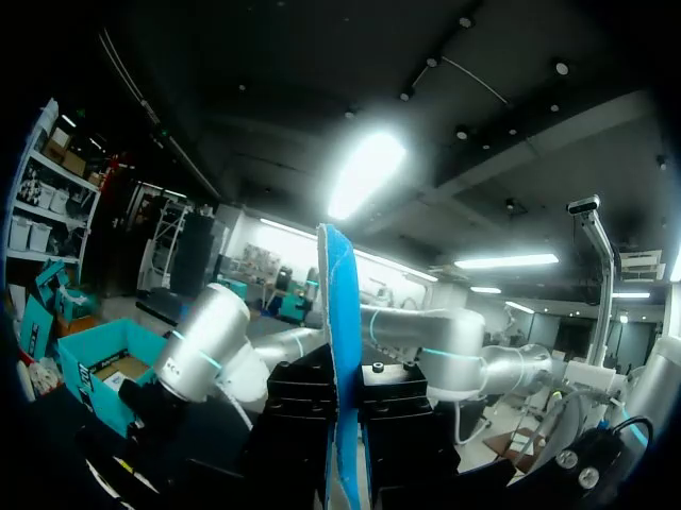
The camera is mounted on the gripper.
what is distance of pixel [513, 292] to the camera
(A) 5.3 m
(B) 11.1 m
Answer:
A
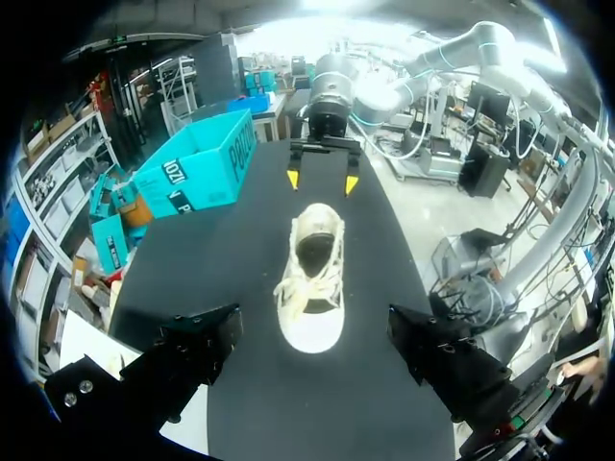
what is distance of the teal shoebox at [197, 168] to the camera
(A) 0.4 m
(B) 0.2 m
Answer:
A
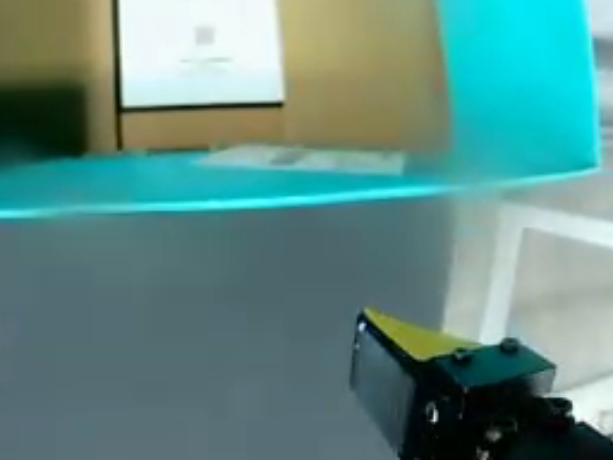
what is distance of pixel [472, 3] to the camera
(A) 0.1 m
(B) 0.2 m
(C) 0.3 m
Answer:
C
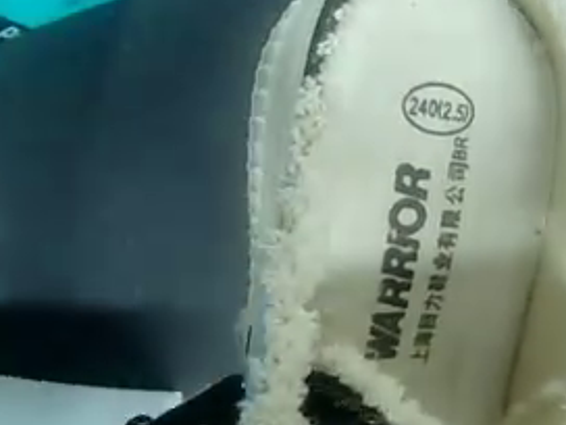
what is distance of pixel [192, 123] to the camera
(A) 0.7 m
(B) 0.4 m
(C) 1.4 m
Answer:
B
